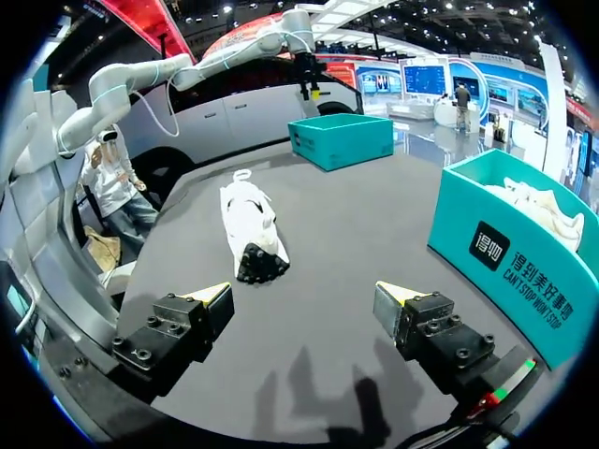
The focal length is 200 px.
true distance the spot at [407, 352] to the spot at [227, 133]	284 centimeters
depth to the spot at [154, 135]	197 centimeters
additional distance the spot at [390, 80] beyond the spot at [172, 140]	322 centimeters
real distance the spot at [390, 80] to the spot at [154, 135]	713 centimeters
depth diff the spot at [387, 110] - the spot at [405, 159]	512 centimeters
